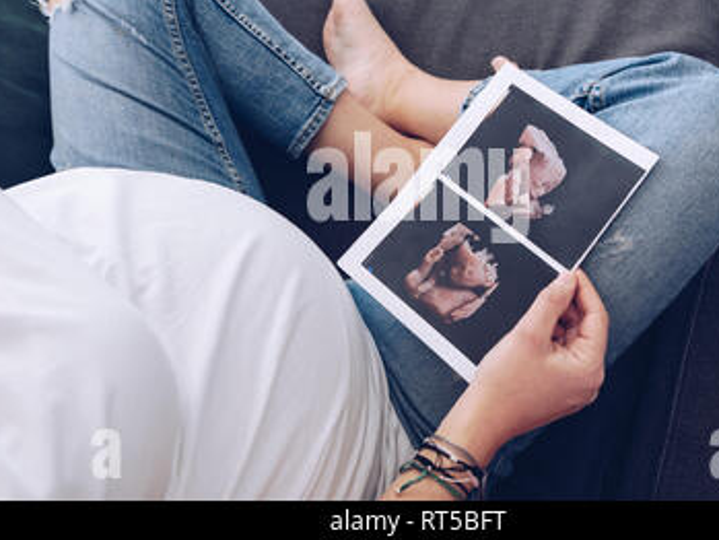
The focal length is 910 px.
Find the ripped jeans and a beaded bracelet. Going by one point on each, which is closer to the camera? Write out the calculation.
Ripped jeans: at (250, 71), depth ≈ 98.6 cm
Beaded bracelet: at (446, 470), depth ≈ 75.5 cm
Comparison: 75.5 < 98.6
Answer: beaded bracelet
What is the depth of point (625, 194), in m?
0.871
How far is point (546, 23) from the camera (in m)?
1.073
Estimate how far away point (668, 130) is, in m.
0.872
